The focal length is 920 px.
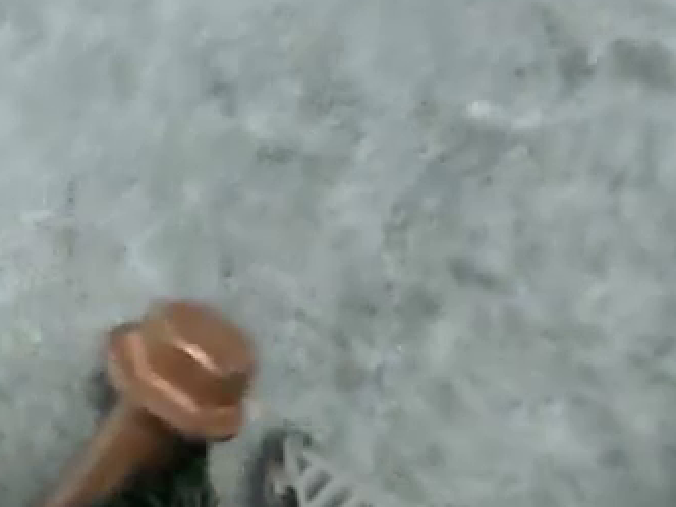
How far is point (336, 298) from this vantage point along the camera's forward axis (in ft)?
0.38

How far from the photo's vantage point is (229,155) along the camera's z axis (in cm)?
11.9

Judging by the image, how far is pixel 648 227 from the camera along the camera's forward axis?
10.7 centimetres

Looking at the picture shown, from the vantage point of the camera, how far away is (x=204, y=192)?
120 mm

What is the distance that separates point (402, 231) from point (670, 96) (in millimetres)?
32

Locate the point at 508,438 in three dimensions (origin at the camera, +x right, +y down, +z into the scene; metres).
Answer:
(0.021, 0.022, 0.113)

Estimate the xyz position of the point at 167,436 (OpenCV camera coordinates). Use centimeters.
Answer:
(-2.1, 2.3, 11.4)

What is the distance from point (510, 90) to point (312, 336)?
0.04 meters

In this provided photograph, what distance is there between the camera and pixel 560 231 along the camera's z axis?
0.360 feet

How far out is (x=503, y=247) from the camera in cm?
11.1

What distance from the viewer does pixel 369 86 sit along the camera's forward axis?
11.4 centimetres

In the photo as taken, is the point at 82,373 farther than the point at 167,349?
Yes

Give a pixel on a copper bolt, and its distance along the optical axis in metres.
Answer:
[180,373], 0.105 metres

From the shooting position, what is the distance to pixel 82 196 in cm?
12.4

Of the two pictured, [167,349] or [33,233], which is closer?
[167,349]

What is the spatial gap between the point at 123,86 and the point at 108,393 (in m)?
0.04

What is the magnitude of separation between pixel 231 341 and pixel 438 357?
0.084 feet
